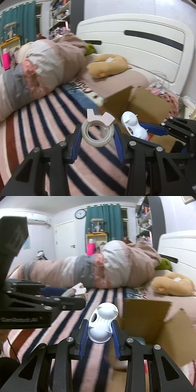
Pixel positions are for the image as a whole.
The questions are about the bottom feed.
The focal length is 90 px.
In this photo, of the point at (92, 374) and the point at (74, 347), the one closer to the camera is the point at (74, 347).
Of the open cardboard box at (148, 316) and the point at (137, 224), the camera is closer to the open cardboard box at (148, 316).
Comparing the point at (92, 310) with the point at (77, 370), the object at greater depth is the point at (92, 310).
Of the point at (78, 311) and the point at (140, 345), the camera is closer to the point at (140, 345).
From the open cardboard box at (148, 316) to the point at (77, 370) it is 26 cm.
